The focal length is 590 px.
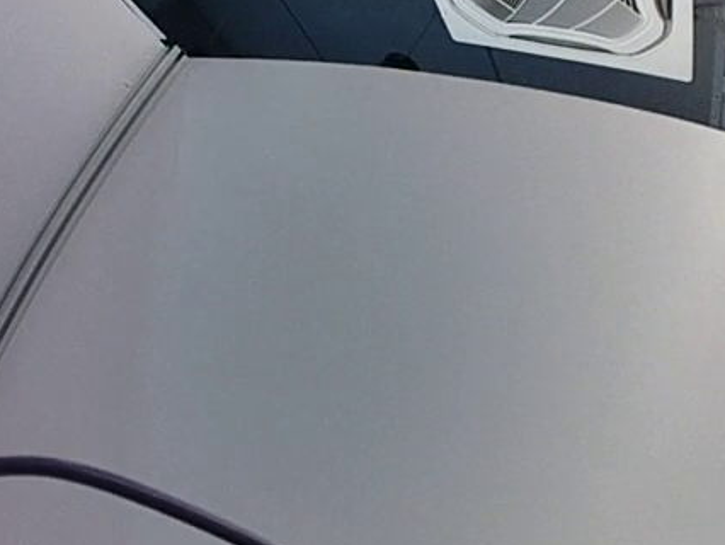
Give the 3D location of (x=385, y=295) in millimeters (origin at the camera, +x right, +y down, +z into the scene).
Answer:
(18, 18, 464)

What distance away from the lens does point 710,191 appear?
1.284 ft

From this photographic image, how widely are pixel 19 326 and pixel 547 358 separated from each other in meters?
0.63

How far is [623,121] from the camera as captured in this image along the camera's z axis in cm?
44.5

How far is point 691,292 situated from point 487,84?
0.27m

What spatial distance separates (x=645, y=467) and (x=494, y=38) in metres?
2.00

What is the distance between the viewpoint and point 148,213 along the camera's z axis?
0.64 m

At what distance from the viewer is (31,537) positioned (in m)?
0.50

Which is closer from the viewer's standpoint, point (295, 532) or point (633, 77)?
point (295, 532)

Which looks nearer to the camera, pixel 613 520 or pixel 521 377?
pixel 613 520

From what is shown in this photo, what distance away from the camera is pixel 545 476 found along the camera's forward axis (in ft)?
1.16

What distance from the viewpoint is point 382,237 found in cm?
49.0

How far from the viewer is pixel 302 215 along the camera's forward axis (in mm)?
539

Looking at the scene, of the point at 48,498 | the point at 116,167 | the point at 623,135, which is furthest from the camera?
the point at 116,167

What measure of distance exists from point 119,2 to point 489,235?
588mm

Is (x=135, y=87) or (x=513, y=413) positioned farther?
(x=135, y=87)

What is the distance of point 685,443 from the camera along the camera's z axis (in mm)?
324

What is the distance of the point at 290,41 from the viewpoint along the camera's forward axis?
3.89m

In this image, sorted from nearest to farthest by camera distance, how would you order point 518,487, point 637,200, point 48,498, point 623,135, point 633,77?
point 518,487
point 637,200
point 623,135
point 48,498
point 633,77

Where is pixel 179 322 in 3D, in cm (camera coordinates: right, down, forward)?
(-17.5, 4.7, 54.3)

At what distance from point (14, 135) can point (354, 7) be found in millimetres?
3005

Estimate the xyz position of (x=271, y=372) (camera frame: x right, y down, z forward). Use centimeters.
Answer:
(-7.5, 8.2, 47.5)

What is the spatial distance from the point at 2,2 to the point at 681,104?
8.725 ft
